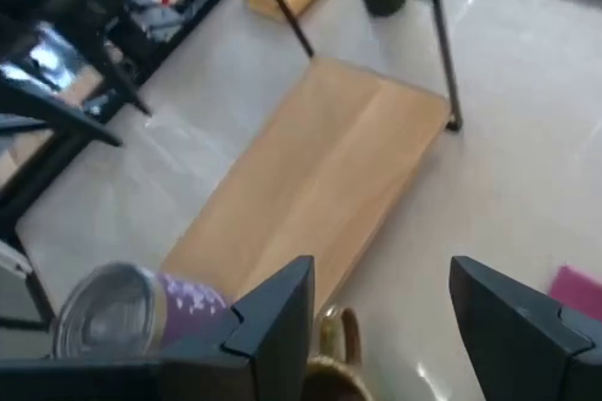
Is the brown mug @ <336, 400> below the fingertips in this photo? yes
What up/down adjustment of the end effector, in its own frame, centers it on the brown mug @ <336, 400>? down 22.0 centimetres
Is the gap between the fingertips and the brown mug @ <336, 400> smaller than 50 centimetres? yes
